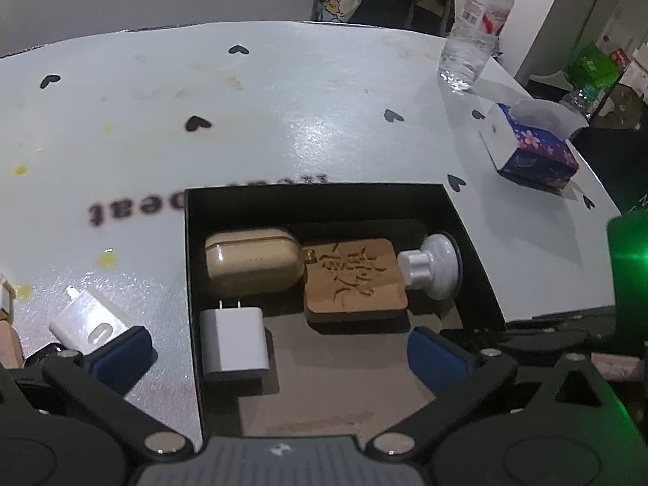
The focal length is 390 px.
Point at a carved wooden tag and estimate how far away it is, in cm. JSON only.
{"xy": [356, 282], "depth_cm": 27.4}
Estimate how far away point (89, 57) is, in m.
0.435
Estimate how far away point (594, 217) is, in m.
0.410
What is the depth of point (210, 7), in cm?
100.1
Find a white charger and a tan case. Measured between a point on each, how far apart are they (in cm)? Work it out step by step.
White charger: pixel (233, 343), depth ≈ 23.0 cm
Tan case: pixel (252, 263), depth ≈ 25.0 cm
Gap across the image ≈ 4.9 cm
Depth gap = 25.0 − 23.0 = 2.0 cm
Straight-line distance = √(gap across the image² + depth gap²) = √(4.9² + 2.0²) = 5.3 cm
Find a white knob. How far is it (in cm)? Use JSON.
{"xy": [433, 266], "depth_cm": 26.8}
